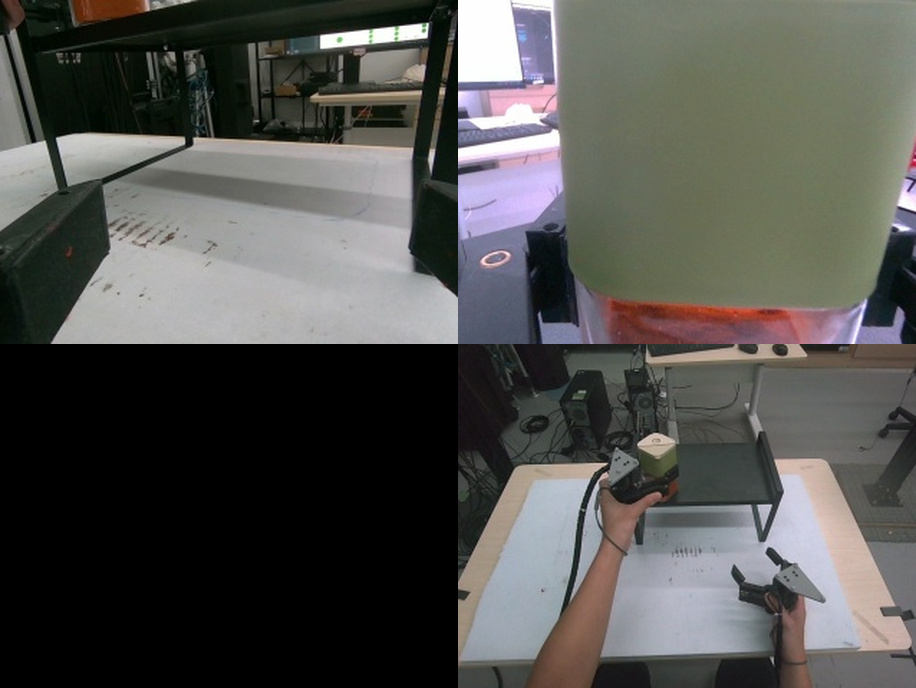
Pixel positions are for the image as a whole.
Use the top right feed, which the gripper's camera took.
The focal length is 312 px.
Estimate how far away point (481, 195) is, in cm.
141.9
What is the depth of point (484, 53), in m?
1.168
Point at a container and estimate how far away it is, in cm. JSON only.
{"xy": [741, 143], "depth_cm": 5.4}
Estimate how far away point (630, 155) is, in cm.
5.5
